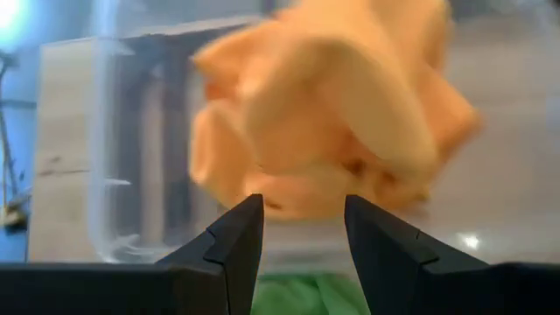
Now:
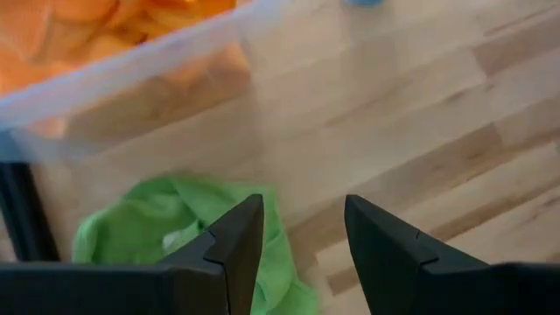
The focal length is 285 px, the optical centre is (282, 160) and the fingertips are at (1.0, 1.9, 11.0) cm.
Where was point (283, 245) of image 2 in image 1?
out of view
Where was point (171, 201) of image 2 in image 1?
[310, 293]
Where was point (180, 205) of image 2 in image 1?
[318, 300]
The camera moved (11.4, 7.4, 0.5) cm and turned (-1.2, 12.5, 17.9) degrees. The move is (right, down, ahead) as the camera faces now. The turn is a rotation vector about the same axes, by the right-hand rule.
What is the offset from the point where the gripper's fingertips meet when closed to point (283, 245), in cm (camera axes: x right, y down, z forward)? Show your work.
In image 1: out of view, so can't triangulate
Estimated depth ≈ 25.0 cm
Right of the camera = (x - centre x) · depth / focal length = (283 - 282) · 25.0 / 285 = 0.1 cm
Down from the camera = (y - centre y) · depth / focal length = (245 - 160) · 25.0 / 285 = 7.5 cm
From the fingertips = (right, down, depth) - fingertips = (0.1, 7.5, 25.0) - (1.0, 1.9, 11.0) = (-0.9, 5.6, 14.0) cm
Between the fingers? no
